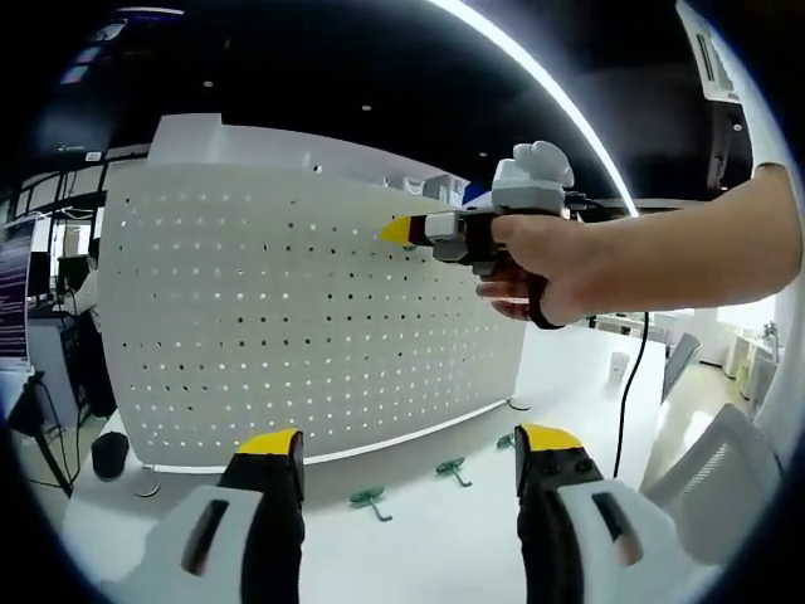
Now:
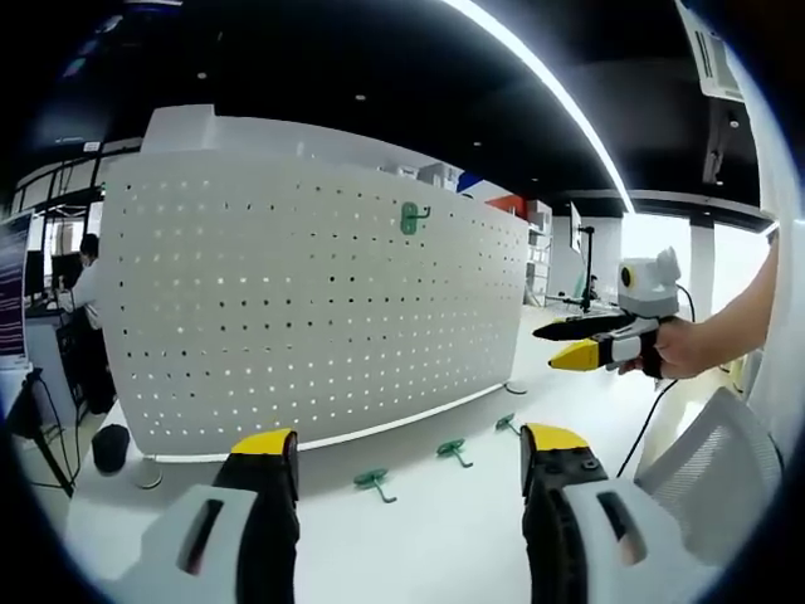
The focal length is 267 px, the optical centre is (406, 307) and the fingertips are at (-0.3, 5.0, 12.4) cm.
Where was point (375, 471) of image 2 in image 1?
[372, 489]
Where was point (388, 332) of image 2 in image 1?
[388, 350]
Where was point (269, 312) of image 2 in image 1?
[270, 329]
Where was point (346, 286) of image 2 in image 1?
[348, 303]
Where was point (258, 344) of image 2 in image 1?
[259, 360]
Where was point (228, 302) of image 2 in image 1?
[229, 318]
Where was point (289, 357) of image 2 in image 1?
[289, 374]
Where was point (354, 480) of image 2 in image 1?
[350, 498]
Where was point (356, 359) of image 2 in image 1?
[355, 376]
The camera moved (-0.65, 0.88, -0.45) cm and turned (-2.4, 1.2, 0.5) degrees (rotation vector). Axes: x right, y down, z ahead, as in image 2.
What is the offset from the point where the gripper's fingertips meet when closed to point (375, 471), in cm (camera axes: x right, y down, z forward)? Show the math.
Same point in image 1: (372, 489)
Lens distortion: too large to triangulate
Estimated depth ≈ 27.4 cm
Right of the camera ≈ -3.6 cm
Down from the camera ≈ 19.5 cm
Offset = (right, down, depth) - fingertips = (-3.6, 19.5, 27.4) - (-0.3, 5.0, 12.4) = (-3.3, 14.5, 15.0) cm
Between the fingers? no
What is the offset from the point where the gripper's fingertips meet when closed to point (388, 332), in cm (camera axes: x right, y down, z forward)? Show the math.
Same point in image 1: (388, 350)
Lens distortion: small
Corrected for the turn = (388, 350) rotated by (2.4, -1.2, -0.5) degrees = (383, 339)
Disparity in y = 339 - 332 = 7 px, too small to triangulate
Estimated depth ≈ 36.0 cm
Right of the camera = (x - centre x) × depth / focal length = (388 - 406) × 36.0 / 267 = -2.4 cm
Down from the camera = (y - centre y) × depth / focal length = (332 - 307) × 36.0 / 267 = 3.4 cm
Offset = (right, down, depth) - fingertips = (-2.4, 3.4, 36.0) - (-0.3, 5.0, 12.4) = (-2.1, -1.6, 23.6) cm
Between the fingers? no
